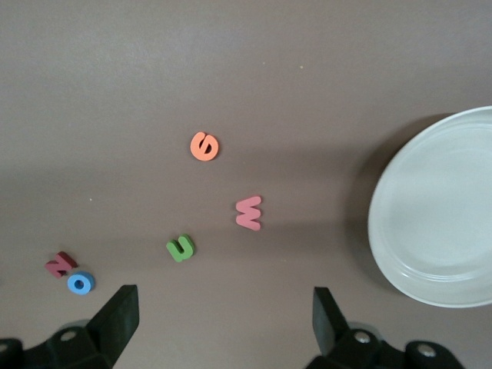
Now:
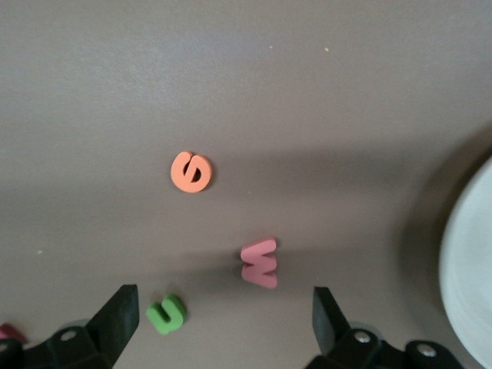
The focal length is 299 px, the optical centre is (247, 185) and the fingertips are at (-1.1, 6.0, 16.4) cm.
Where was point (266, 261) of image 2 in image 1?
[253, 211]
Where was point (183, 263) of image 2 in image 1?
[194, 212]
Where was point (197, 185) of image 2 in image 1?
[208, 156]
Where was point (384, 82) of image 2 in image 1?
[340, 92]
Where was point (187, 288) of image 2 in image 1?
[196, 229]
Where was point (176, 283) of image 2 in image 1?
[188, 225]
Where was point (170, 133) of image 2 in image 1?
[191, 118]
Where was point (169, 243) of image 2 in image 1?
[185, 196]
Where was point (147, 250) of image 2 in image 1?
[169, 201]
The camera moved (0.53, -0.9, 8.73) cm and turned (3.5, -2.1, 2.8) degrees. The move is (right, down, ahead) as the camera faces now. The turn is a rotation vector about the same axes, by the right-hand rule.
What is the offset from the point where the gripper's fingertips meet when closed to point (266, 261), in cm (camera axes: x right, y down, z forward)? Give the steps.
Match in image 1: (253, 211)
Lens distortion: small
Corrected for the turn = (253, 211) rotated by (-3.5, 2.1, -2.8) degrees = (266, 229)
Disparity in y = 229 - 261 = -32 px
Pixels from centre = 229 - 185 = 44 px
Depth = (focal length · move down - pixels from centre · move ahead) / disparity = (299 · (-0.9) - 44 · 8.73) / (-32) = (-269.1 - 384.12) / (-32) = -653.22 / (-32) = 20.4 cm
Right of the camera = (x - centre x) · depth / focal length = (266 - 247) · 20.4 / 299 = 1.3 cm
Down from the camera = (y - centre y) · depth / focal length = (261 - 185) · 20.4 / 299 = 5.2 cm
From the fingertips = (right, down, depth) - fingertips = (1.3, 5.2, 20.4) - (-1.1, 6.0, 16.4) = (2.4, -0.8, 4.0) cm
Is that point where the fingertips would close? no
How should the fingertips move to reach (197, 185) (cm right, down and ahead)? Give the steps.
Match in image 1: (208, 156)
Lens distortion: small
Corrected for the turn = (208, 156) rotated by (-3.5, 2.1, -2.8) degrees = (218, 176)
Disparity in x = 218 - 197 = 21 px
Pixels from centre = 218 - 247 = -29 px
Depth = (focal length · move right - pixels from centre · move ahead) / disparity = (299 · 0.53 - (-29) · 8.73) / 21 = (158.47 - (-253.17)) / 21 = 411.64 / 21 = 19.6 cm
Right of the camera = (x - centre x) · depth / focal length = (197 - 247) · 19.6 / 299 = -3.3 cm
Down from the camera = (y - centre y) · depth / focal length = (185 - 185) · 19.6 / 299 = 0.0 cm
From the fingertips = (right, down, depth) - fingertips = (-3.3, 0.0, 19.6) - (-1.1, 6.0, 16.4) = (-2.2, -6.0, 3.2) cm
Is that point where the fingertips would close? no
